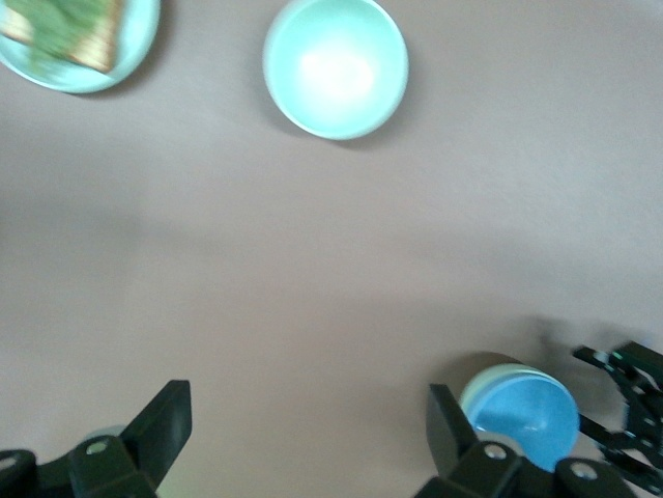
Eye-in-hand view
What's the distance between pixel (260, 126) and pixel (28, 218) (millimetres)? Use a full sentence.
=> A string stretched from pixel (260, 126) to pixel (28, 218) would measure 309 millimetres.
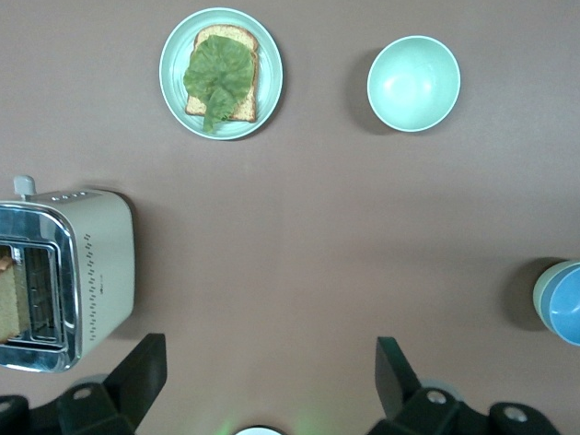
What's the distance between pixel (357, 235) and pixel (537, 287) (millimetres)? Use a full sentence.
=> A string stretched from pixel (357, 235) to pixel (537, 287) would measure 310 millimetres.
